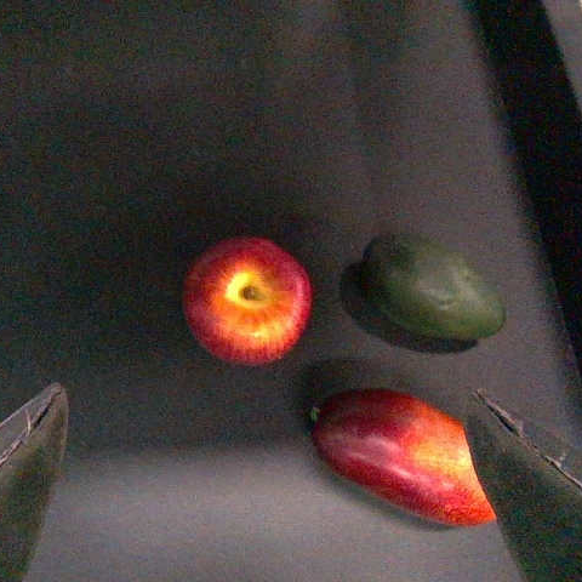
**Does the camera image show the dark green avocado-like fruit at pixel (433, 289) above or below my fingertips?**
above

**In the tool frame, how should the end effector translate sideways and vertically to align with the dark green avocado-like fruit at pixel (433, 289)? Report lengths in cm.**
right: 12.1; down: 7.6

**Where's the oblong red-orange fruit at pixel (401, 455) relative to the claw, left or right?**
right

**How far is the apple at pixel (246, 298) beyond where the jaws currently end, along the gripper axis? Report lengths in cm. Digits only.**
17.4

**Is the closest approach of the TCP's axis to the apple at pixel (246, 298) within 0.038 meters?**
no

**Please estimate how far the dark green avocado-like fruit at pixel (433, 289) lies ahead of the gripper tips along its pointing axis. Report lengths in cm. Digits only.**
18.7

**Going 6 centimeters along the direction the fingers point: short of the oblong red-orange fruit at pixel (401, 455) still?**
yes

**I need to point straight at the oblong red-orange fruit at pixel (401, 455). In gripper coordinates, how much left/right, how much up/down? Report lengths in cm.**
right: 8.7; down: 13.5

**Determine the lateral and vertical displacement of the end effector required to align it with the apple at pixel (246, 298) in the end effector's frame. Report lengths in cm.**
right: 0.4; down: 7.6

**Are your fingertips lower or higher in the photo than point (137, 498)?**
higher

